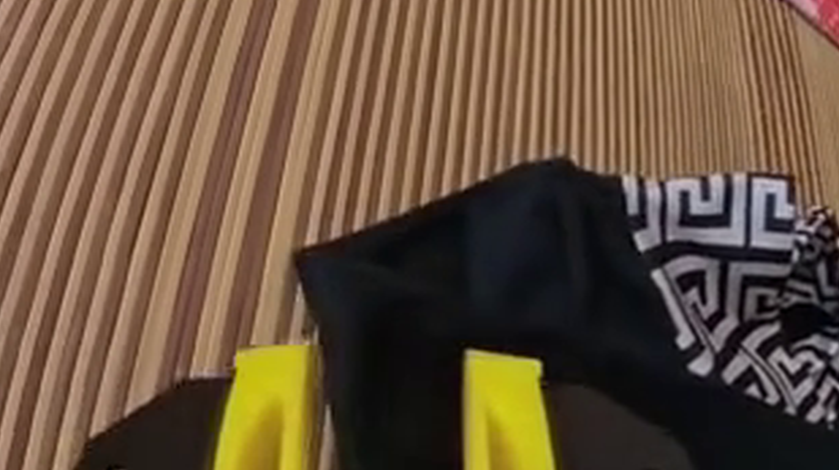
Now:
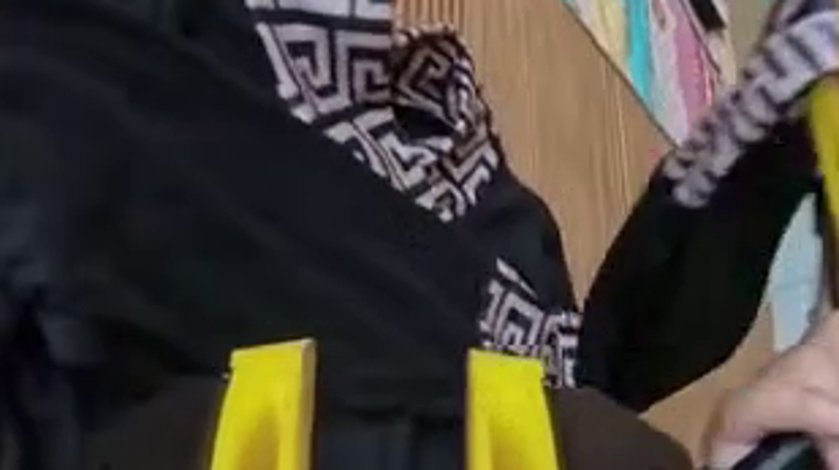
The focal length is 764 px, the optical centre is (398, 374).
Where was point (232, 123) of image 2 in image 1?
[650, 408]
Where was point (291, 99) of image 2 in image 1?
[694, 348]
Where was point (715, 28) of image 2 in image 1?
out of view
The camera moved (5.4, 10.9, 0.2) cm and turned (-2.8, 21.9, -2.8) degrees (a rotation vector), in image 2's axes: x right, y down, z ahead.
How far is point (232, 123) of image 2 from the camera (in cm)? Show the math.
Match in image 1: (650, 408)
Lens distortion: too large to triangulate
Estimated depth: about 31.7 cm
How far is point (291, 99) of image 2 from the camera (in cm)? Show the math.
Match in image 1: (694, 348)
Lens distortion: too large to triangulate
Estimated depth: about 36.0 cm
